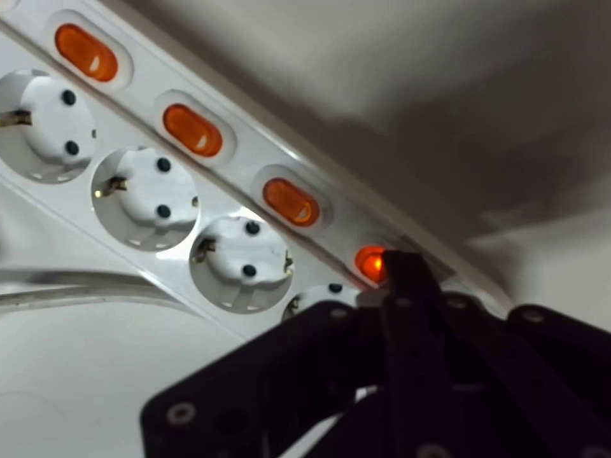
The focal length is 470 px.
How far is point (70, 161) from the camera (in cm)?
17.3
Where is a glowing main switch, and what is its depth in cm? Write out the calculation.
Location: (81, 48)
Edge pixels: (75, 66), (97, 39)
Size in the image = √((97 - 75)² + (66 - 39)²) = 35 px
True size ≈ 1.1 cm
Depth = focal length · true size / size in the image = 470 · 1.1 / 35 = 14.8 cm
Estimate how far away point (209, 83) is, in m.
0.157
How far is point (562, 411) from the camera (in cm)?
7.9
